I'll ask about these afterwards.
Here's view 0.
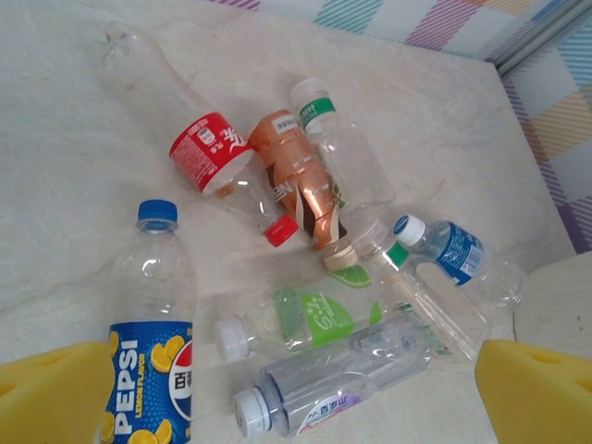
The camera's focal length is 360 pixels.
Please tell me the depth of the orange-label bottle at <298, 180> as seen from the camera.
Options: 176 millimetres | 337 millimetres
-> 337 millimetres
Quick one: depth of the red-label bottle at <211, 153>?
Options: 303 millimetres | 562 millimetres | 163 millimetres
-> 303 millimetres
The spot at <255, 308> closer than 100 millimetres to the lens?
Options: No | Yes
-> No
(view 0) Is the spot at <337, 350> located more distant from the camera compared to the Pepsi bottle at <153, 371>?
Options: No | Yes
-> Yes
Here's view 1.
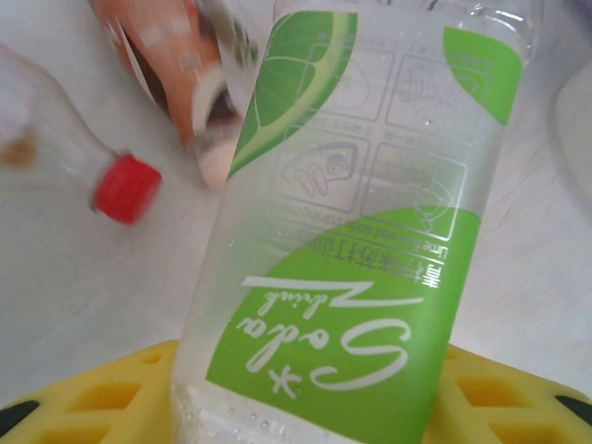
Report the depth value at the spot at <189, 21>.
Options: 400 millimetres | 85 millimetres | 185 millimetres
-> 185 millimetres
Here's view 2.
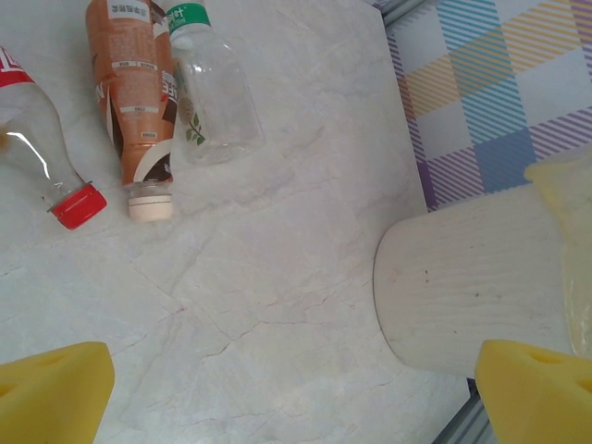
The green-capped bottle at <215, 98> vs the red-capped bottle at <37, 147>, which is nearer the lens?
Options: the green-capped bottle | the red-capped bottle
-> the red-capped bottle
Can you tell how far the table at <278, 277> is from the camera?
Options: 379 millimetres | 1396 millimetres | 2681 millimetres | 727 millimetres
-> 379 millimetres
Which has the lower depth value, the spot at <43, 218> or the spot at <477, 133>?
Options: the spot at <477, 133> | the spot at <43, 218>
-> the spot at <43, 218>
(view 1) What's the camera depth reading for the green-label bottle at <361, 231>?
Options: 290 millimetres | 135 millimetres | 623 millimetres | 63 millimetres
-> 63 millimetres
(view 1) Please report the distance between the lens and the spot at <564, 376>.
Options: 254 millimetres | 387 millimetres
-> 254 millimetres
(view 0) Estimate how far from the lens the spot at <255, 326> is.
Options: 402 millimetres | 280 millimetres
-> 280 millimetres
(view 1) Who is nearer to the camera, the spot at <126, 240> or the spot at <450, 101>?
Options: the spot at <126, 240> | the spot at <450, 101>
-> the spot at <450, 101>
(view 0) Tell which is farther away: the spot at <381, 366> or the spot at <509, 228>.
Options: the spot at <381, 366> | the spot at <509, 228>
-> the spot at <509, 228>
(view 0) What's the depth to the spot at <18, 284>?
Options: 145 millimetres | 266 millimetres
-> 266 millimetres
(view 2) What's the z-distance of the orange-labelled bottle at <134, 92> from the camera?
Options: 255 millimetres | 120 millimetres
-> 255 millimetres
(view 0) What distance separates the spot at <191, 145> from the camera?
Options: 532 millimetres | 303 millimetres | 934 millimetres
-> 303 millimetres
